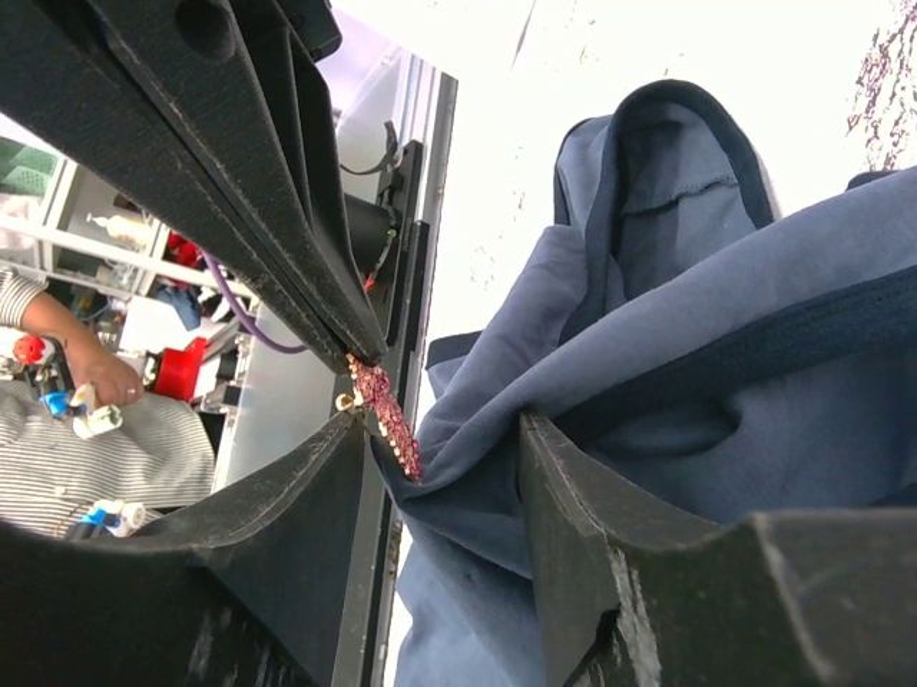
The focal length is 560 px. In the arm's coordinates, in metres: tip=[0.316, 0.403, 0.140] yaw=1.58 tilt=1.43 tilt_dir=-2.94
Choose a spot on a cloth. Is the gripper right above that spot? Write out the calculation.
Cloth: pixel (664, 254)
Spot straight below the gripper: (439, 420)
Error right in the image ≈ 0.007 m
Error up in the image ≈ 0.100 m
Image right, in the arm's axes = (cos(yaw), sin(yaw)) = (cos(1.58), sin(1.58)) = (-0.009, 1.000)
Image up, in the arm's axes = (-sin(yaw), cos(yaw)) = (-1.000, -0.009)
Move = error right · image right + error up · image up = 0.007 · (-0.009, 1.000) + 0.100 · (-1.000, -0.009) = (-0.100, 0.006) m
New position = tip + move = (0.316, 0.403) + (-0.100, 0.006) = (0.216, 0.409) m
Length of the move = √((-0.100)² + 0.006²) = 0.100 m
Lined up (within 0.02 m)? 0.100 ≥ 0.02, so no
